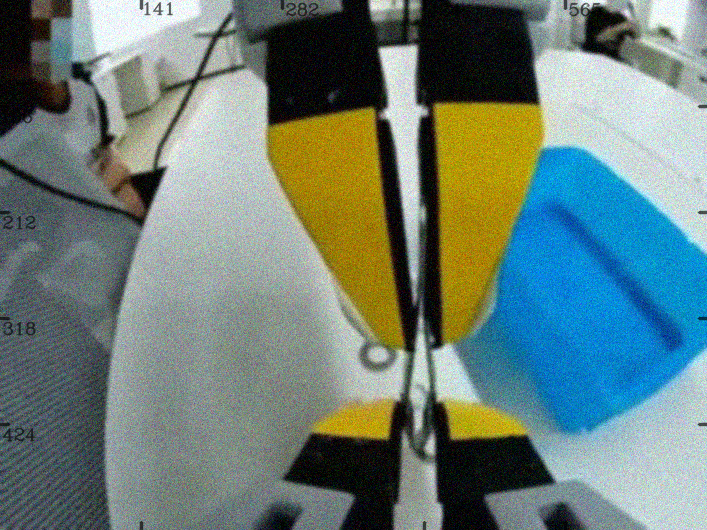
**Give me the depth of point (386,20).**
1904 millimeters

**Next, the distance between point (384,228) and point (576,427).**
130 millimeters

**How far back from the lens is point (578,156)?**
201 millimeters

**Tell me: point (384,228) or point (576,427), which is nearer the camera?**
point (384,228)

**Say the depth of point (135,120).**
3151 millimeters

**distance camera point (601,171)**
185 millimeters

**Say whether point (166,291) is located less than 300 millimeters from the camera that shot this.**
yes

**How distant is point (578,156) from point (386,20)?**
2304 millimeters

